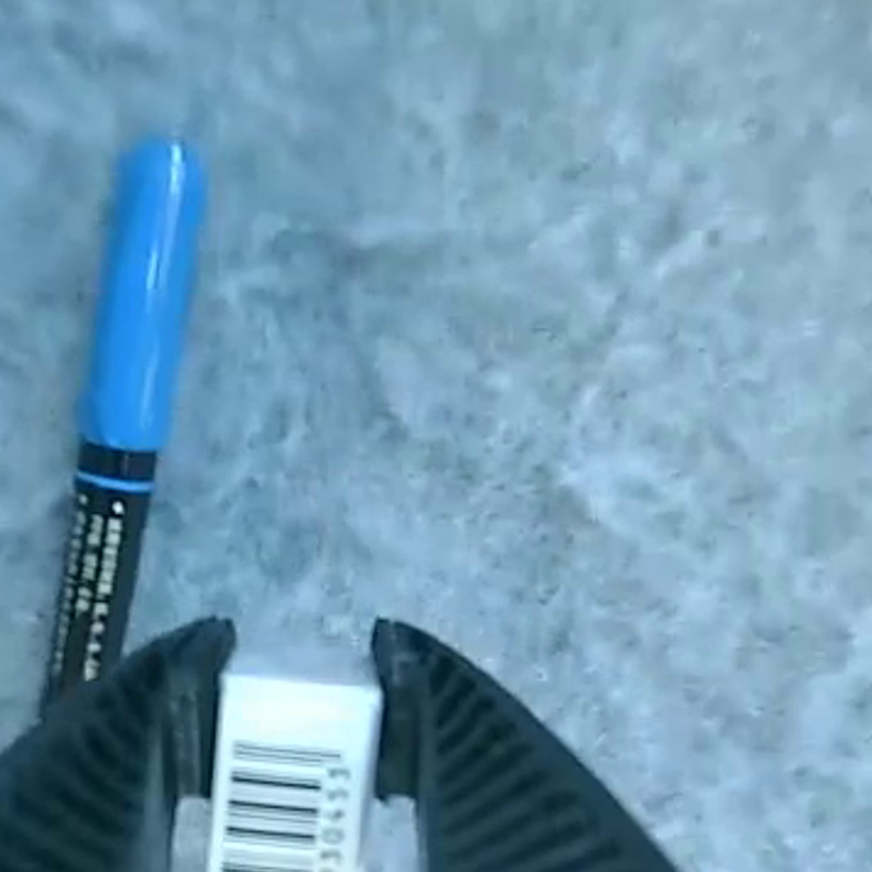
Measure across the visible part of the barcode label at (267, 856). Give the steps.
Physical span: about 1.6 cm
Edge pixels: (210, 852), (361, 865)
Span in pixels = sqrt((361 - 210)^2 + (865 - 852)^2) = 152 px
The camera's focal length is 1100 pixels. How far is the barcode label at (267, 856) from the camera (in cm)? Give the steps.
Depth = focal length * physical span / span in pixels = 1100 * 1.6 / 152 = 11.6 cm
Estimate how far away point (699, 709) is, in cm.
17.2
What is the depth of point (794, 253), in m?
0.162
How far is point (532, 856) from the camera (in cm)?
9.2
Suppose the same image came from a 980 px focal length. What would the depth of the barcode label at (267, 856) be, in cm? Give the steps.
Depth = focal length * physical span / span in pixels = 980 * 1.6 / 152 = 10.3 cm
